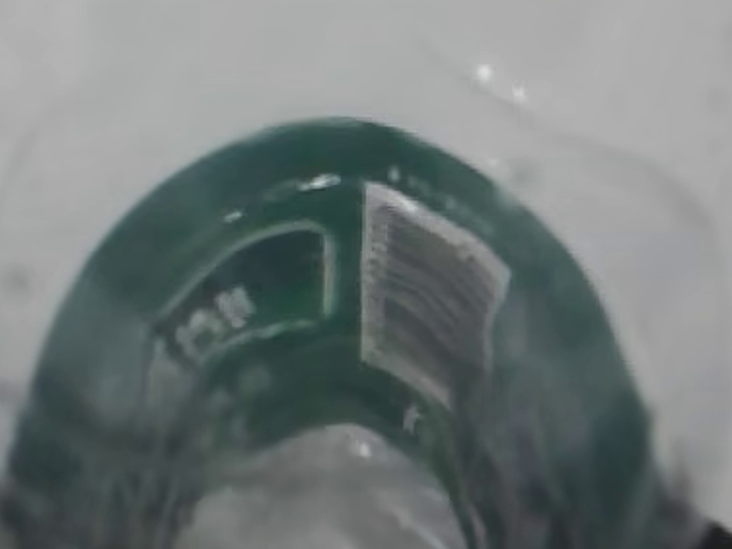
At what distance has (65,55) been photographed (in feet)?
0.847

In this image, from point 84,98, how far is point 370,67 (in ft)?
0.263

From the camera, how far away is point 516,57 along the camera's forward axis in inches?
10.96

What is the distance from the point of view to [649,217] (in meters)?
0.224

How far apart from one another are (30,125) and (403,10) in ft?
0.403

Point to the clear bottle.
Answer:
(345, 335)

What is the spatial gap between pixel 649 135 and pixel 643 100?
0.71 inches

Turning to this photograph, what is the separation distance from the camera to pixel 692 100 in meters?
0.263

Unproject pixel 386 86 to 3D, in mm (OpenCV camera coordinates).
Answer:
(6, -52, 262)

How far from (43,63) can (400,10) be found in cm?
11.0

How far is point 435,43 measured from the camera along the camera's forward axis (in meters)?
0.281

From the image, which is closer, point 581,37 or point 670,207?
point 670,207

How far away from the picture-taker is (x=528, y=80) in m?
0.269

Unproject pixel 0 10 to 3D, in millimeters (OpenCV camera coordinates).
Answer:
(-107, -77, 271)

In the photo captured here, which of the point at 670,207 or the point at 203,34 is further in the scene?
the point at 203,34

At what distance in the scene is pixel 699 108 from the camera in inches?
10.26

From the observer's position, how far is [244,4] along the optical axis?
0.289m
